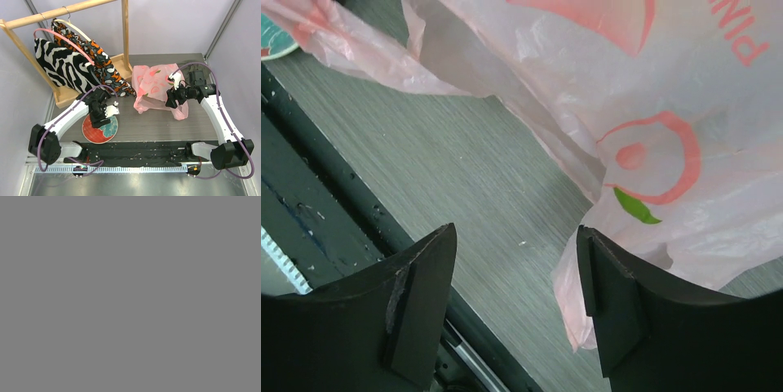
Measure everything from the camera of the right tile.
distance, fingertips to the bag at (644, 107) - 10cm
